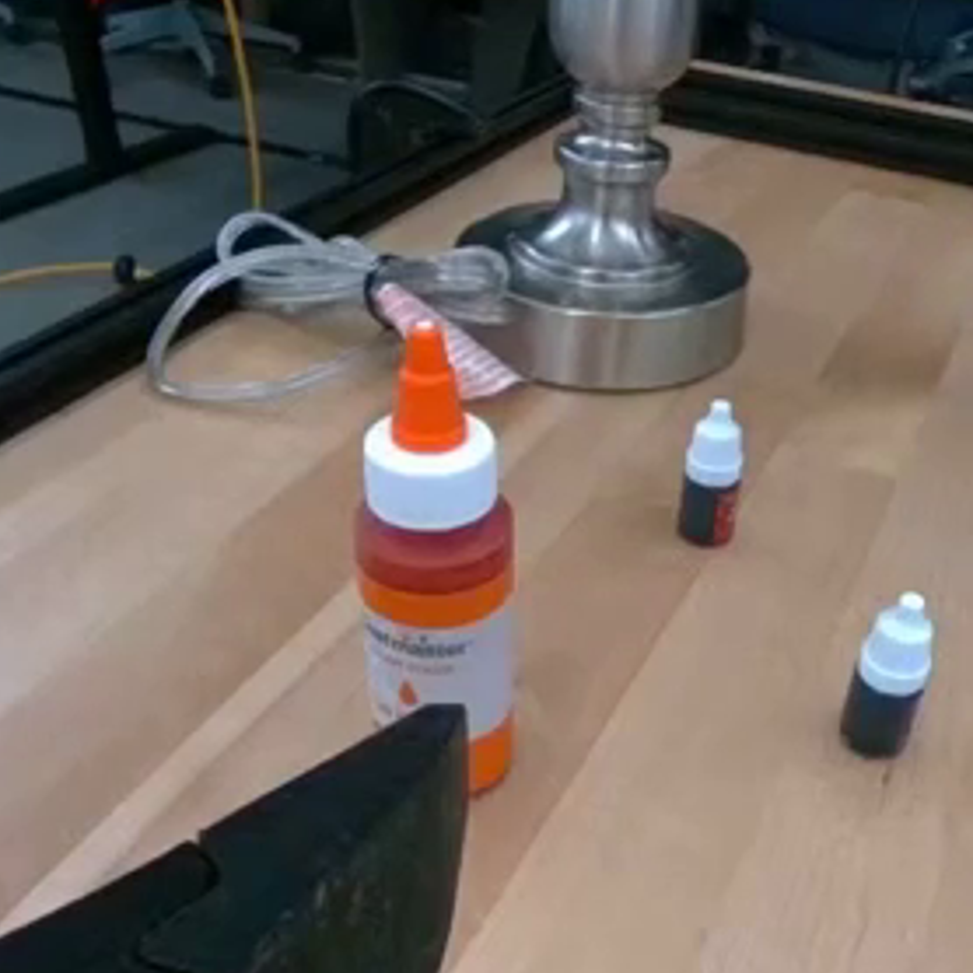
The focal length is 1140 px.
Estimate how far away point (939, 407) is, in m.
0.472
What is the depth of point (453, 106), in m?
0.651
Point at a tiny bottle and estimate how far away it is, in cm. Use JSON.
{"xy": [719, 439], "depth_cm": 35.9}
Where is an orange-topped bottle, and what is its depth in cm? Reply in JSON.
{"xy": [428, 516], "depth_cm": 23.3}
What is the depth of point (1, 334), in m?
2.276
